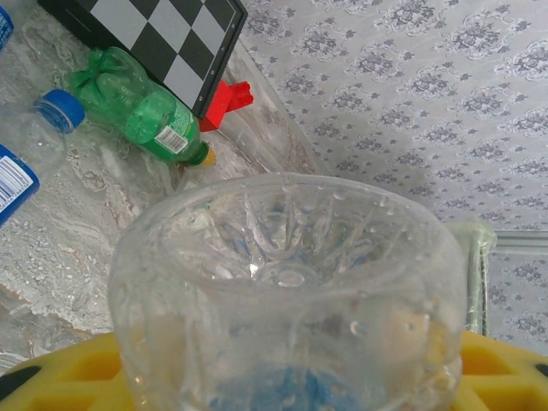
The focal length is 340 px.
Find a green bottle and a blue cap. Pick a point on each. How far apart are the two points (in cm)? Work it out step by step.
Green bottle: at (115, 90), depth ≈ 27.1 cm
Blue cap: at (63, 100), depth ≈ 25.7 cm
Difference across the image ≈ 3.5 cm
Depth difference = 27.1 − 25.7 = 1.4 cm
Distance = √(difference across the image² + depth difference²) = √(3.5² + 1.4²) = 3.8 cm
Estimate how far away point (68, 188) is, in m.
0.292
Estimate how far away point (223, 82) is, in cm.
41.5
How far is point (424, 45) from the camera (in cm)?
44.7
